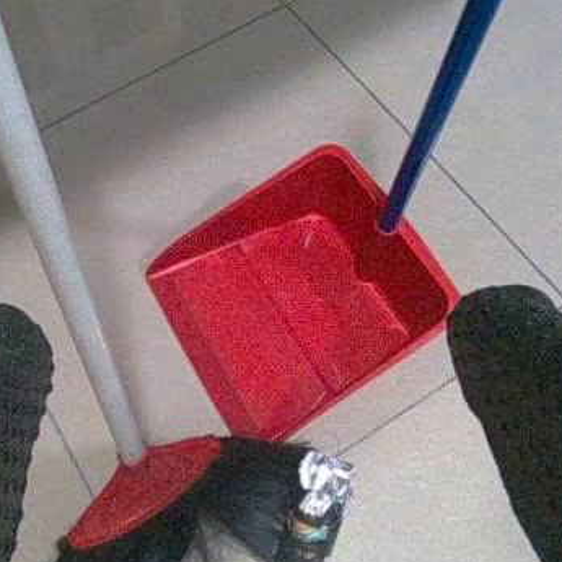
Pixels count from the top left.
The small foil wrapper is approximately 5.2 cm in width.
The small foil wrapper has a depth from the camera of 65.8 cm.
